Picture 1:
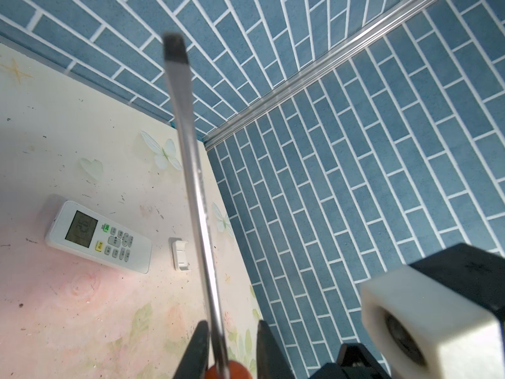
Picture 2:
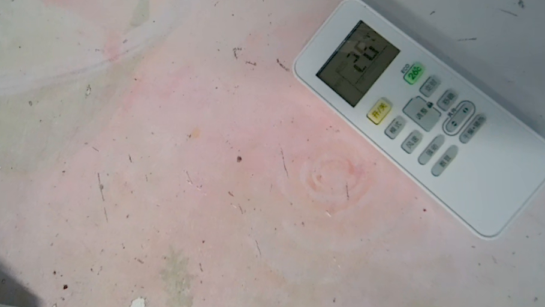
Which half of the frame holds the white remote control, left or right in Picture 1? Left.
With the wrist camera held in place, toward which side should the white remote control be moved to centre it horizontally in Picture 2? Left.
